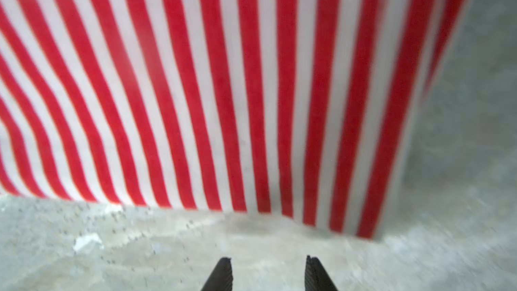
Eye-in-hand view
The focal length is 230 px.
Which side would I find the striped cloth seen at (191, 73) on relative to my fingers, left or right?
Left.
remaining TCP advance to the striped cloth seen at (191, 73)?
Roughly 0.8 centimetres.
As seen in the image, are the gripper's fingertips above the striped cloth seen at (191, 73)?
No.
